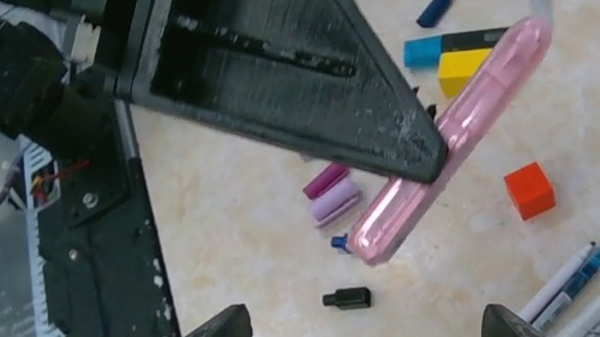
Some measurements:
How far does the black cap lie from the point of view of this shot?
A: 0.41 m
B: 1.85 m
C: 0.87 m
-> A
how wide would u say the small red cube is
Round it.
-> 0.03 m.
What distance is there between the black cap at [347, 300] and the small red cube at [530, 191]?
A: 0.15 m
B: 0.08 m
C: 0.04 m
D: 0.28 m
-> A
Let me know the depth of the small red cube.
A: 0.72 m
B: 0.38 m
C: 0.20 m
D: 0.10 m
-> B
